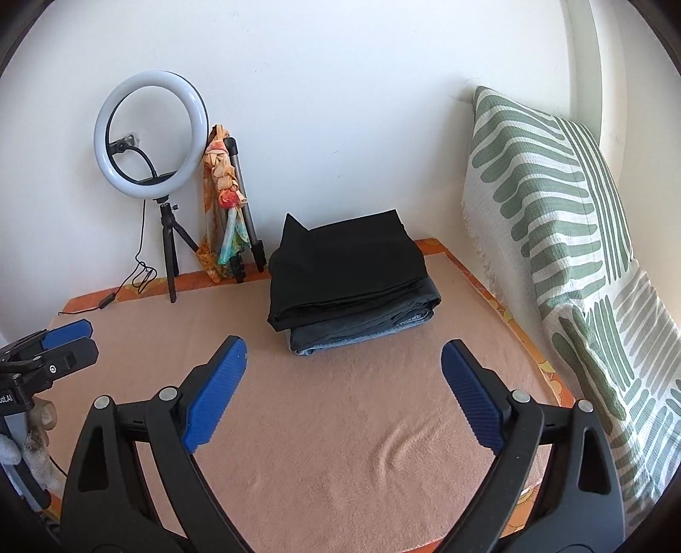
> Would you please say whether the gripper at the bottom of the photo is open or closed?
The gripper is open.
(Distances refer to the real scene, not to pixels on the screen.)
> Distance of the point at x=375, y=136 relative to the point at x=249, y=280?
413 millimeters.
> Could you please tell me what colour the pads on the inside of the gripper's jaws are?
Blue
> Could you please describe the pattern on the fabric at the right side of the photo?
It has green stripes and wavy, leaf-like shapes on a white background.
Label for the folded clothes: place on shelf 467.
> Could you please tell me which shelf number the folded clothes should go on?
Shelf 467
